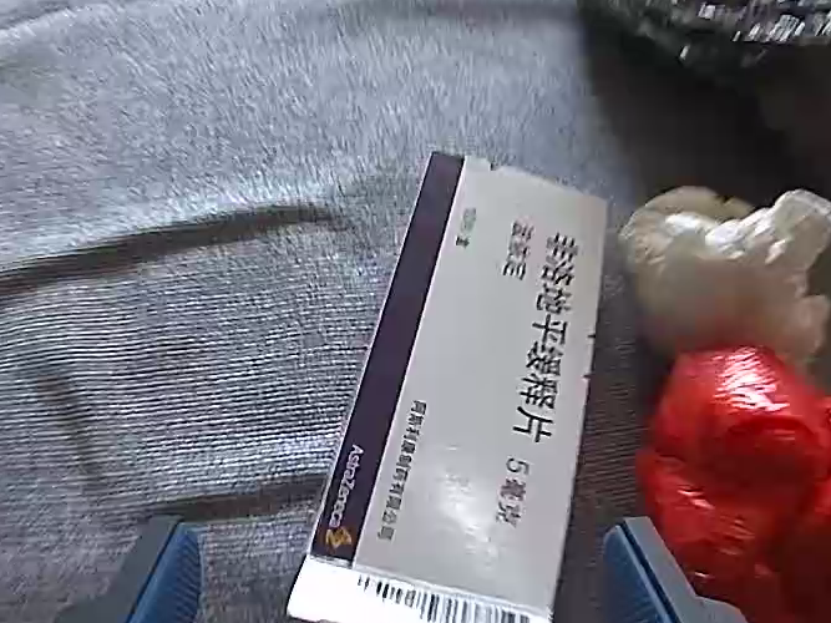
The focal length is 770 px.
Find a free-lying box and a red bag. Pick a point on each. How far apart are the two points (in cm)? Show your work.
Free-lying box: pixel (459, 437), depth ≈ 14.1 cm
Red bag: pixel (807, 500), depth ≈ 12.1 cm
Offset across the image ≈ 6.3 cm
Depth offset = 14.1 − 12.1 = 2.0 cm
Straight-line distance = √(offset across the image² + depth offset²) = √(6.3² + 2.0²) = 6.6 cm
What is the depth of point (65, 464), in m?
0.154
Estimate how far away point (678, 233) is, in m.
0.158
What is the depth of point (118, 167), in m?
0.197
